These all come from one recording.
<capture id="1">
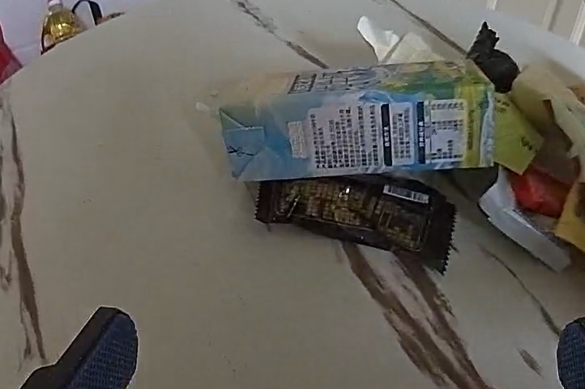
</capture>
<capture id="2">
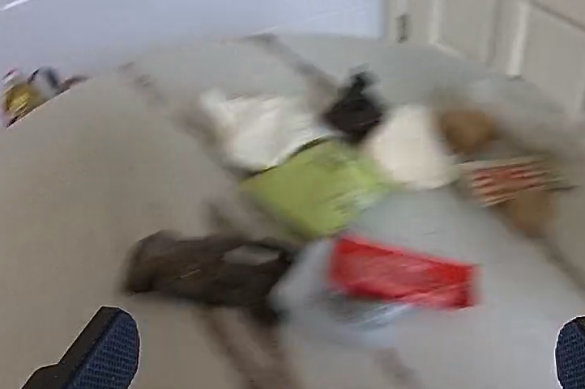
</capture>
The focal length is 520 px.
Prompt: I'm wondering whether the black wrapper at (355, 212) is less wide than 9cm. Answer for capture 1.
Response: Yes.

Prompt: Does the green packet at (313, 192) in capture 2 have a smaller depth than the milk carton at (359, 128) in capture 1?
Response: No.

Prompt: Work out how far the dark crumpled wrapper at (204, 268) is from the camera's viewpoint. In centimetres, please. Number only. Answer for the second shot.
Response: 28.1

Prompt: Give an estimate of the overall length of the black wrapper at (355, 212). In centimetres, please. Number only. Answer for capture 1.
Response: 10.9

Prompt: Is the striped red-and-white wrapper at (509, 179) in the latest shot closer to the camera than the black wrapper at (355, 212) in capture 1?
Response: No.

